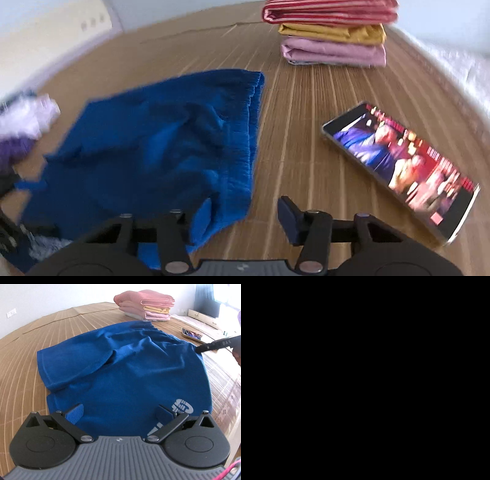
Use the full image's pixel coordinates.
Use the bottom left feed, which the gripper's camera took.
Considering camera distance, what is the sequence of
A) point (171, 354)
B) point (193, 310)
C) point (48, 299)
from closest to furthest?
point (171, 354) → point (48, 299) → point (193, 310)

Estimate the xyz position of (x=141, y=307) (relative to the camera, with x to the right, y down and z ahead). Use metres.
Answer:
(0.088, -0.295, 0.396)

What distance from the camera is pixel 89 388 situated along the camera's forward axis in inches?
6.59

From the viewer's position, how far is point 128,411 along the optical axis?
14.5cm

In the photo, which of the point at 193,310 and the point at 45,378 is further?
the point at 193,310

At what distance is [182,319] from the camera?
1.850 metres

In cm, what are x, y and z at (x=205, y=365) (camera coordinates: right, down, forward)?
(21.0, -3.2, 21.9)

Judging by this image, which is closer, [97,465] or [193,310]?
[97,465]

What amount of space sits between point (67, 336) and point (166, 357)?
32.0 cm

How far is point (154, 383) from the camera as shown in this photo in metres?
0.175

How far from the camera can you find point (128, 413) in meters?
0.144

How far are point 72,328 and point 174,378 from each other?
0.438m

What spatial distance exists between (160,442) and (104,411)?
10.0 centimetres

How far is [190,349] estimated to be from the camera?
0.726ft

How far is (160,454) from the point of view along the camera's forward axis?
0.045m

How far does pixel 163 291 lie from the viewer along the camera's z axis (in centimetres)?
164.7

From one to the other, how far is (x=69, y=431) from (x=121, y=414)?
3.39 inches
